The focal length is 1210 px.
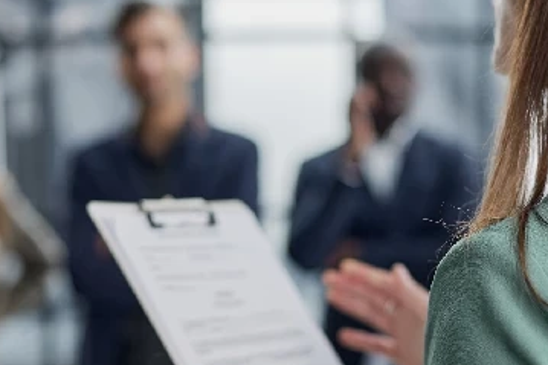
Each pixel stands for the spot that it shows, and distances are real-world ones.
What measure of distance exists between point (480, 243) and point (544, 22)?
181mm

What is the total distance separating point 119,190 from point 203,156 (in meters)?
0.25

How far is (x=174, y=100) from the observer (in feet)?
11.0

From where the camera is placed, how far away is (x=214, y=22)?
588 centimetres

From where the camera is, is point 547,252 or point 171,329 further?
point 171,329

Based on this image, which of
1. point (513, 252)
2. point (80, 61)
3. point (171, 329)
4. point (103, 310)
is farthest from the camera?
point (80, 61)

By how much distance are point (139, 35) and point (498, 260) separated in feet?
8.71

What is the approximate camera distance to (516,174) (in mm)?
908

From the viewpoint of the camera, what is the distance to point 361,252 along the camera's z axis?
3.69m

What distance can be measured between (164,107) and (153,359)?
729 mm

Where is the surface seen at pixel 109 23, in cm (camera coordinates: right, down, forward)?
(-75, -72, 551)

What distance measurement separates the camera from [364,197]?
374 centimetres

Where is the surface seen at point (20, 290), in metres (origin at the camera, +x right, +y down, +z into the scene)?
(-0.71, 0.30, 3.41)

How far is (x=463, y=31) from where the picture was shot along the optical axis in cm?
551

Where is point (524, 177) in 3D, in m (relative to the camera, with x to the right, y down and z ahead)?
(0.19, 0.00, 0.91)

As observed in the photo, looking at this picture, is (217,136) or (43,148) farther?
(43,148)

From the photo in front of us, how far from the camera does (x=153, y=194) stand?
327 centimetres

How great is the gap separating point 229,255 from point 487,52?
4.30m

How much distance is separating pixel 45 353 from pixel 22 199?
2.54 feet

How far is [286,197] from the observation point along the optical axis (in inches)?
248

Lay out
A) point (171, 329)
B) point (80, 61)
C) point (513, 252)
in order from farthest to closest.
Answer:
point (80, 61) → point (171, 329) → point (513, 252)

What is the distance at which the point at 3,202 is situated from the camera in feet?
11.2

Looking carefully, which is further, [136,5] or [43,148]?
[43,148]
